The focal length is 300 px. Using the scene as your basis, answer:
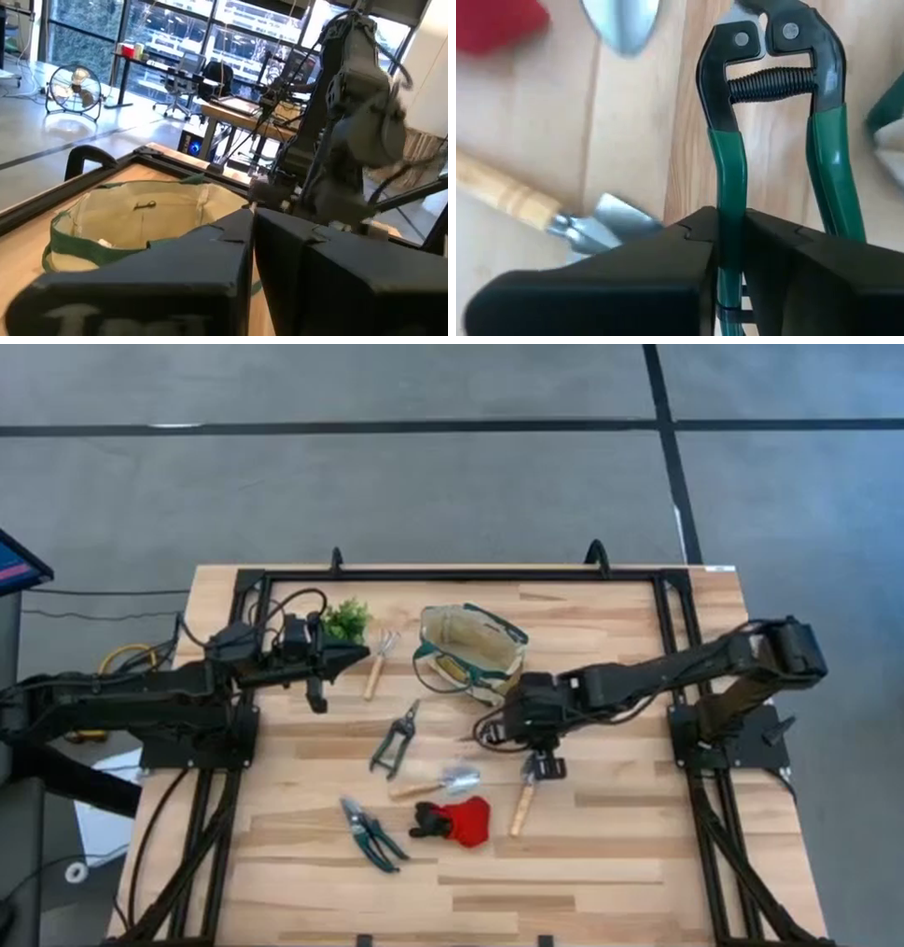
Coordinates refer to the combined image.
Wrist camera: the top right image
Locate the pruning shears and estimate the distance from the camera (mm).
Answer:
(730,172), 97 mm

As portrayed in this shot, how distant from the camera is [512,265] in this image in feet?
0.550

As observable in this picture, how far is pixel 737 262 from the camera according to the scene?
0.306 feet

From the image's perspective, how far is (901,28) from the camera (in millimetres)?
165

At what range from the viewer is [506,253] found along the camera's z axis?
0.168 meters

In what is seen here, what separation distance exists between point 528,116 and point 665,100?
0.074 metres

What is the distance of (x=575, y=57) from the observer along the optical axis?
0.169 metres

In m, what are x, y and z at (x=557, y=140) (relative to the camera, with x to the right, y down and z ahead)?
(-0.066, -0.015, 0.168)

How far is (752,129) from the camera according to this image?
0.545ft

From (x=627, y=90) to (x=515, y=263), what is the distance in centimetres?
11.0

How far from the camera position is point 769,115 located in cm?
16.6

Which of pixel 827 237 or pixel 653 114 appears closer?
pixel 827 237

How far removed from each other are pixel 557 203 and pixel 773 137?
123 mm

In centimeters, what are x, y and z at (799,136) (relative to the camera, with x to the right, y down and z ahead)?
(6.7, -1.8, 16.5)

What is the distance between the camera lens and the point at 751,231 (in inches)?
3.35

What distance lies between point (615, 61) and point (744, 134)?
0.265ft

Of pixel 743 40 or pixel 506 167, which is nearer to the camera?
pixel 743 40
